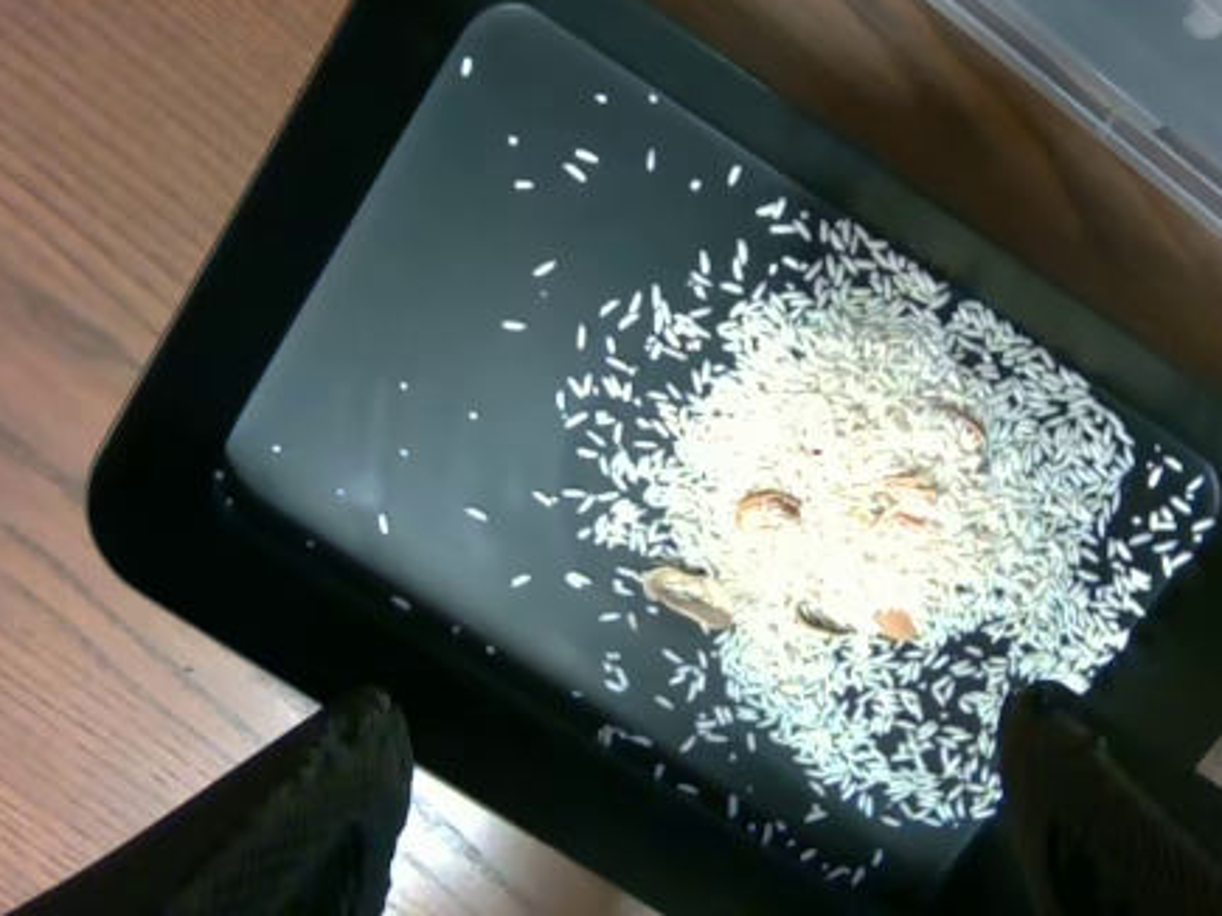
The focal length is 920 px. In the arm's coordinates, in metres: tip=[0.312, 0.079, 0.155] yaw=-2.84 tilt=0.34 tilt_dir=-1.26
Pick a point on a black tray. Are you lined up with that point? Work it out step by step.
Black tray: pixel (228, 535)
Spot straight below the gripper: (695, 464)
Gap right in the image ≈ -0.135 m
Gap up in the image ≈ -0.022 m
Image right, in the arm's axes = (cos(yaw), sin(yaw)) = (cos(-2.84), sin(-2.84)) = (-0.955, -0.297)
Image up, in the arm's axes = (-sin(yaw), cos(yaw)) = (0.297, -0.955)
Move = gap right · image right + gap up · image up = -0.135 · (-0.955, -0.297) + (-0.022) · (0.297, -0.955) = (0.122, 0.061) m
New position = tip + move = (0.312, 0.079) + (0.122, 0.061) = (0.434, 0.140) m
Distance to move = √(0.122² + 0.061²) = 0.136 m
Lined up (within 0.02 m)? 0.136 ≥ 0.02, so no
